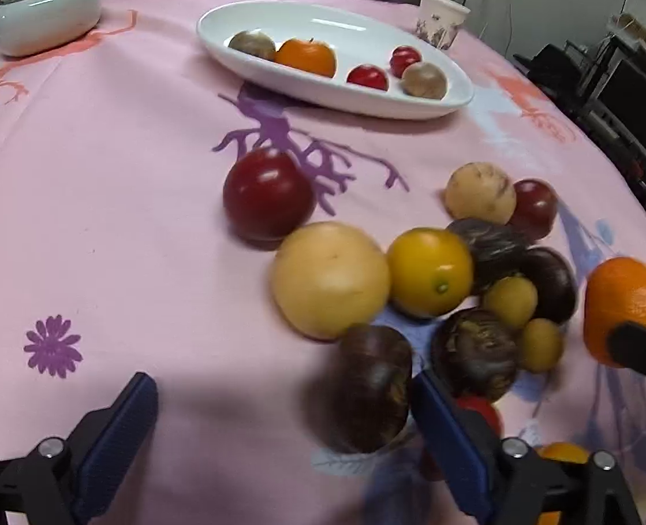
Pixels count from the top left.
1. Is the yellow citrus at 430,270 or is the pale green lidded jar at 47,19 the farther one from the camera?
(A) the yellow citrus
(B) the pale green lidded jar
(B)
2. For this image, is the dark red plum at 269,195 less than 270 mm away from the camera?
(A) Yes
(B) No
(A)
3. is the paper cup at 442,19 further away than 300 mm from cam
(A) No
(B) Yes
(B)
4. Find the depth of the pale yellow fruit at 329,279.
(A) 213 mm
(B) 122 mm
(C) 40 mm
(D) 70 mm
(B)
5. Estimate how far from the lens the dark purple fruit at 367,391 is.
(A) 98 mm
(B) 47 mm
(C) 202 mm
(A)
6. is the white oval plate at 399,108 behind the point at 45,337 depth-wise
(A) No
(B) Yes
(B)
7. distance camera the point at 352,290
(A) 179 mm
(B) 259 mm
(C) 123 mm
(C)
